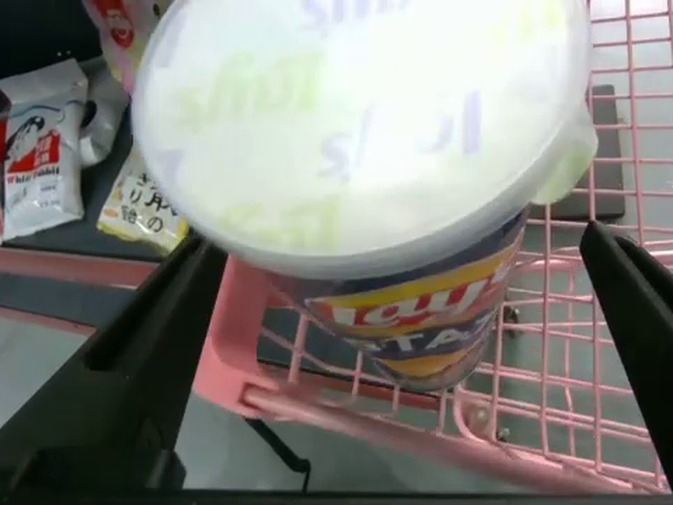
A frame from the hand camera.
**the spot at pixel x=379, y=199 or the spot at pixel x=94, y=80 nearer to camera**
the spot at pixel x=379, y=199

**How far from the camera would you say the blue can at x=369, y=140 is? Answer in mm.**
about 66 mm

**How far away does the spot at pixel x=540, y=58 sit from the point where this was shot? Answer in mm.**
about 66 mm

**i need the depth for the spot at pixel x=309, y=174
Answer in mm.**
about 67 mm

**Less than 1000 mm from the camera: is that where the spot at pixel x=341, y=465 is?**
yes

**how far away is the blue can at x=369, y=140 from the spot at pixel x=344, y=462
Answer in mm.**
about 883 mm

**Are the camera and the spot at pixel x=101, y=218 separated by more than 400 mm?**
yes

